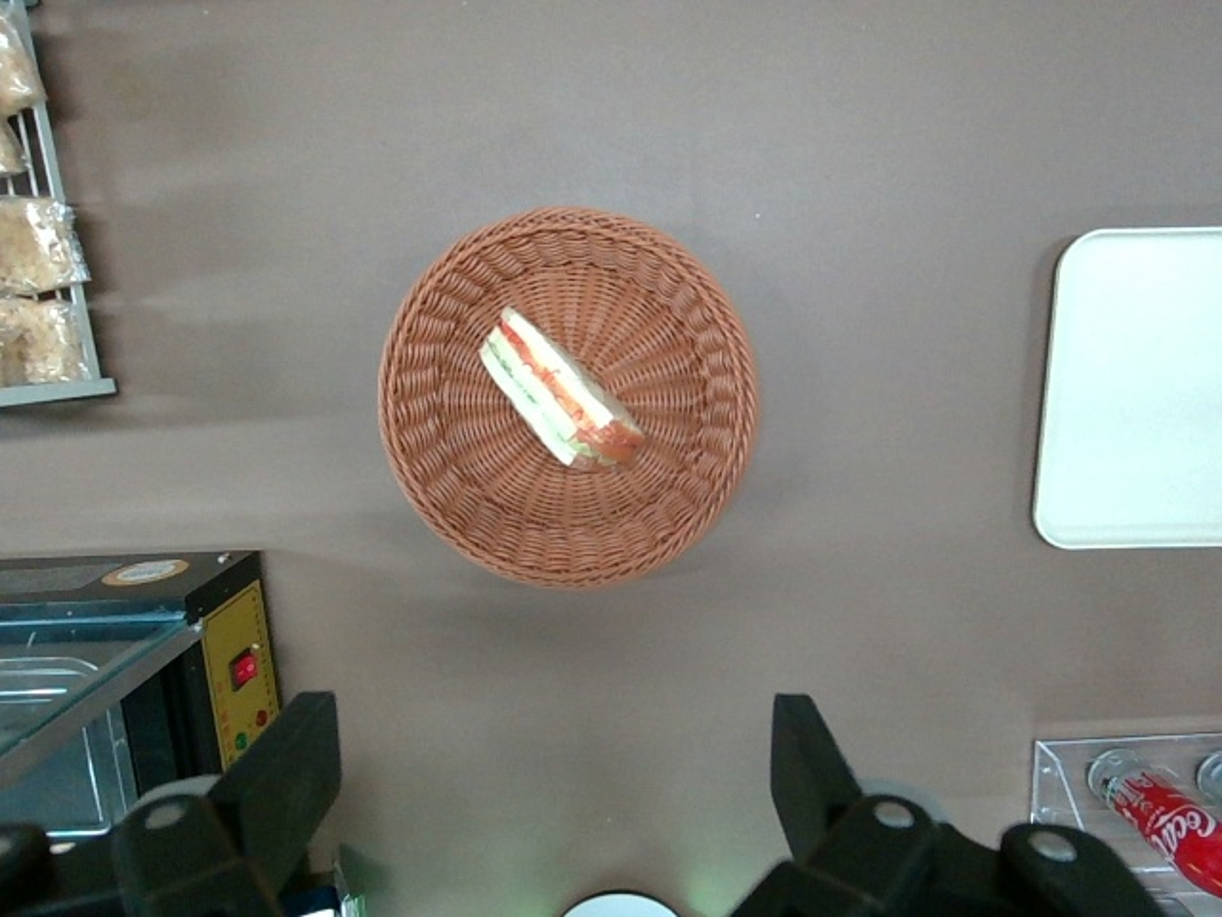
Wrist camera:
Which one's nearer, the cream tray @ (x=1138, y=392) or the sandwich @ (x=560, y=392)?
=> sandwich
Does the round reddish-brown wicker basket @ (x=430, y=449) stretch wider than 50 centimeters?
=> No
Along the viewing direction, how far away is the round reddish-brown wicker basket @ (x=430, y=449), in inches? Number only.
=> 24.0
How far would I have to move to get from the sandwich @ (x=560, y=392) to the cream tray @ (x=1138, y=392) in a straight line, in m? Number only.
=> 0.486
